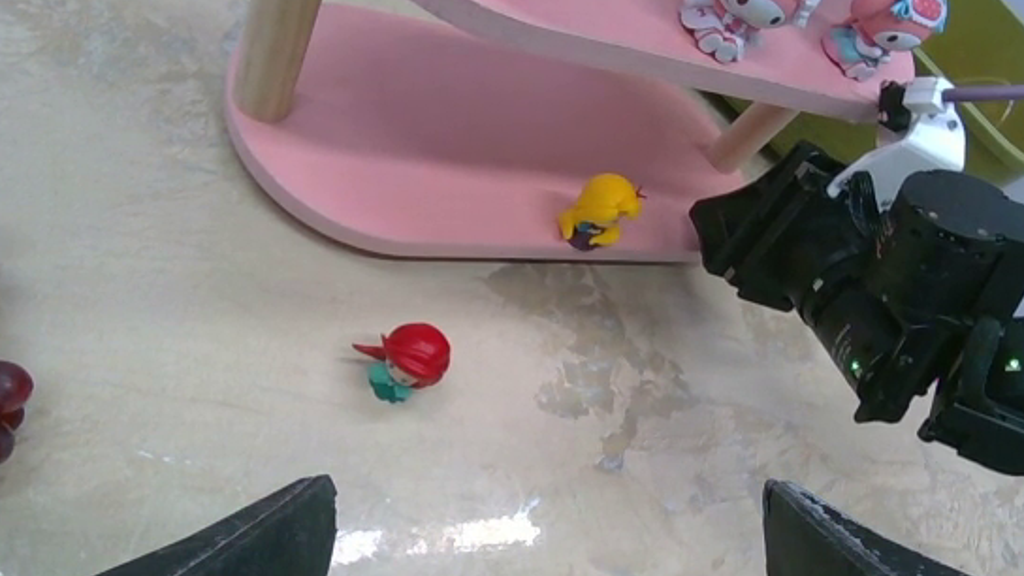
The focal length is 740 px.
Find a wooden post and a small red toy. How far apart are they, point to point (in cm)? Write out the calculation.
Wooden post: pixel (266, 102), depth ≈ 38.6 cm
Small red toy: pixel (413, 352), depth ≈ 37.1 cm
Gap in the image plane ≈ 15.7 cm
Depth gap = 38.6 - 37.1 = 1.5 cm
Total distance = sqrt(gap in the image plane^2 + depth gap^2) = sqrt(15.7^2 + 1.5^2) = 15.8 cm
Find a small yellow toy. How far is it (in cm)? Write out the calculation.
Pixel: (608, 200)
Opposite edges: (579, 194), (620, 228)
Size in the image = sqrt((620 - 579)^2 + (228 - 194)^2) = 53 px
Real size ≈ 3.3 cm
Distance from the camera = focal length * real size / size in the image = 740 * 3.3 / 53 = 46.1 cm
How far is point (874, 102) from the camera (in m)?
0.419
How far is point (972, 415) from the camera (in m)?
0.360
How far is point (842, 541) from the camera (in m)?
0.107
